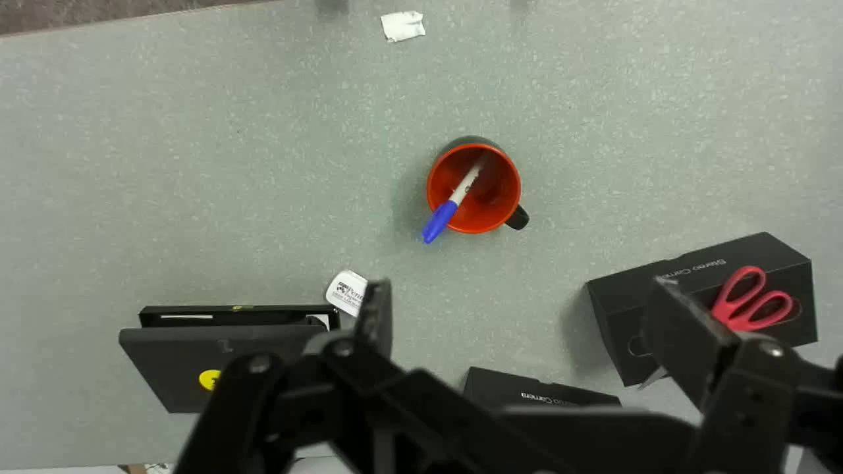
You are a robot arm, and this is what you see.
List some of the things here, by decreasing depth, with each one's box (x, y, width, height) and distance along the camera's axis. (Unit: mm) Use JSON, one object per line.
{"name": "black camera box", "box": [463, 367, 157, 44], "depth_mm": 618}
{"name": "white eraser", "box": [325, 270, 42, 47], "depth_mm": 593}
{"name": "black camera box", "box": [587, 232, 230, 154], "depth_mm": 544}
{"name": "red mug", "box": [426, 136, 103, 98], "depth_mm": 513}
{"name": "crumpled white paper", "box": [381, 11, 44, 32], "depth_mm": 482}
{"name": "blue marker", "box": [423, 152, 66, 92], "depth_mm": 455}

